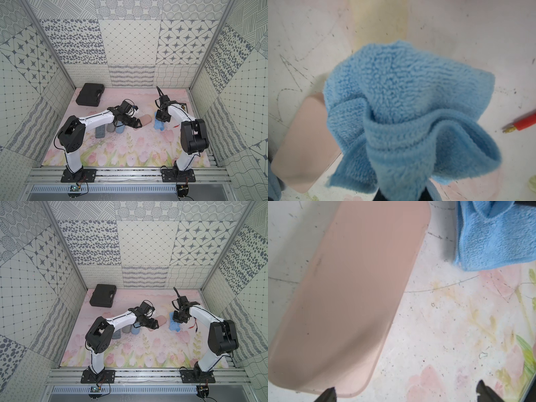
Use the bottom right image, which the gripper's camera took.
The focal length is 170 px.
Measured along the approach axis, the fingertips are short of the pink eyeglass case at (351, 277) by 52 millimeters.
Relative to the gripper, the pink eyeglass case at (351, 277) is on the left.
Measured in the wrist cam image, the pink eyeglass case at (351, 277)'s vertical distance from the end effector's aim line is 47 millimeters up.
